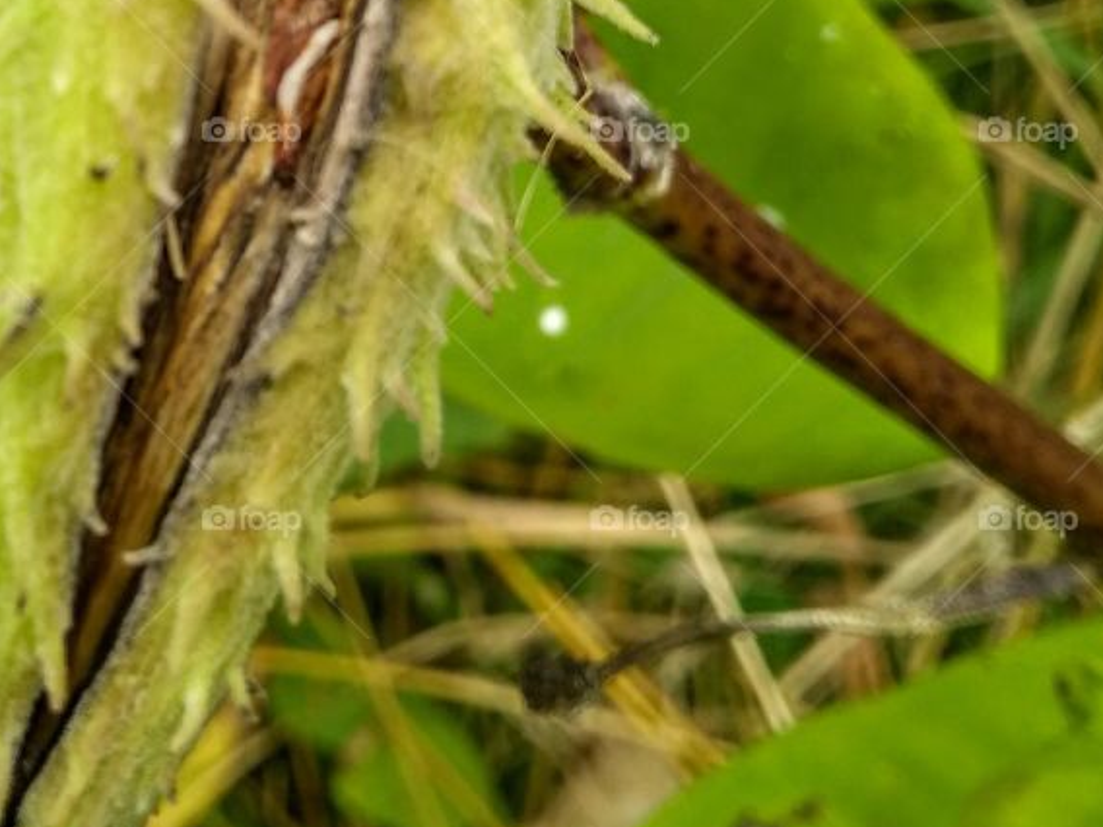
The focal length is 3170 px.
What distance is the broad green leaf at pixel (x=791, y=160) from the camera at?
It's about 22.3 cm away.
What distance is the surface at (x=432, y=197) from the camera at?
It's about 13.3 cm away.
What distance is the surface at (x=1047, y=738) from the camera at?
It's about 19.5 cm away.
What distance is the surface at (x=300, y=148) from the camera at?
It's about 13.4 cm away.
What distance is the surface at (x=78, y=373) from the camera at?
It's about 13.0 cm away.
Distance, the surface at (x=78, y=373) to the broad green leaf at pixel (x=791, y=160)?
Estimated: 10.4 cm.
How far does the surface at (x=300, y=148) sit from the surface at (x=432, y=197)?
~0.6 cm
